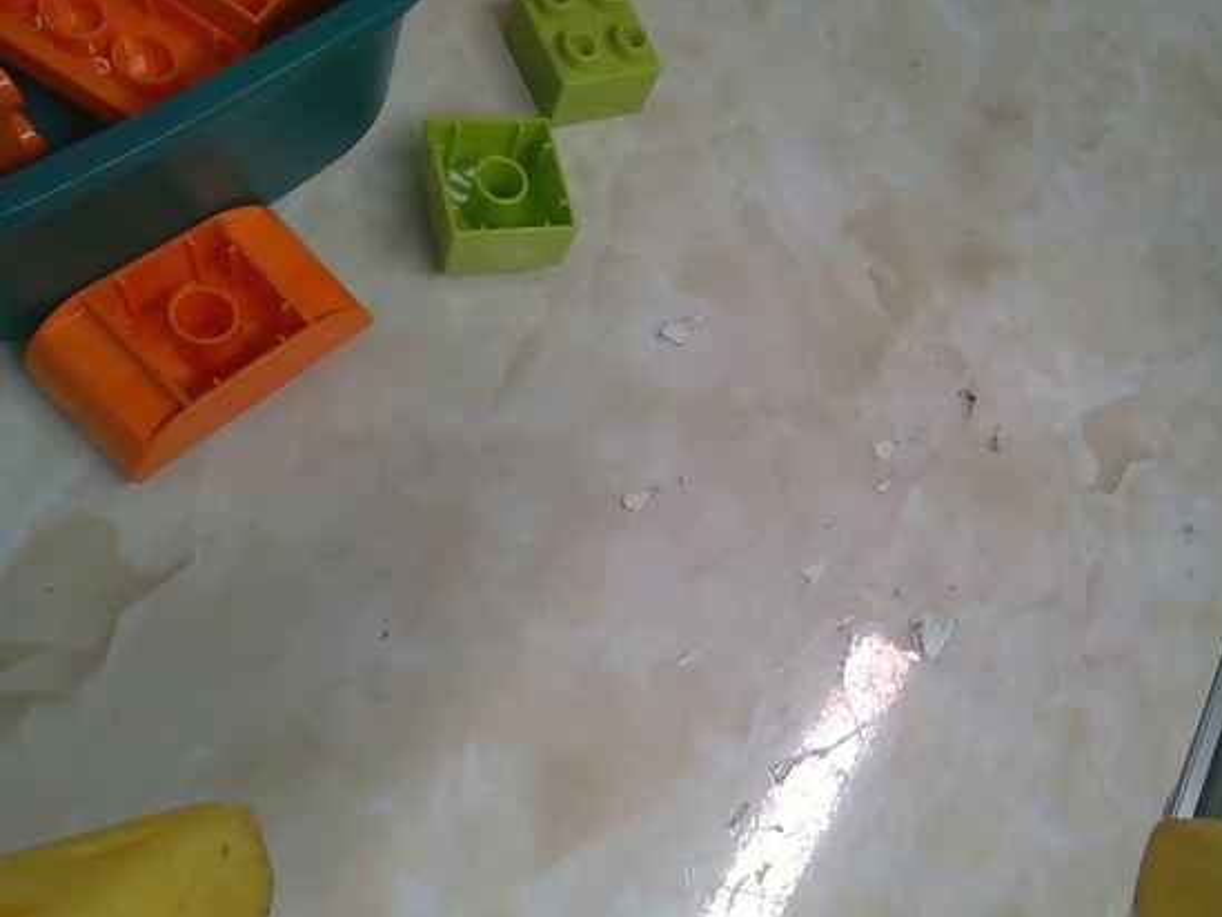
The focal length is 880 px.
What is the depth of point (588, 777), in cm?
21.1
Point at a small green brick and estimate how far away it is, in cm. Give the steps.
Pixel: (582, 50)
Edges: (515, 60), (657, 60)
Size in the image = 657 - 515 = 142 px
Physical size ≈ 4.0 cm
Distance from the camera = focal length × physical size / size in the image = 880 × 4.0 / 142 = 24.8 cm
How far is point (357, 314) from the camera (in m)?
0.200
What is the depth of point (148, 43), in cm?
19.7
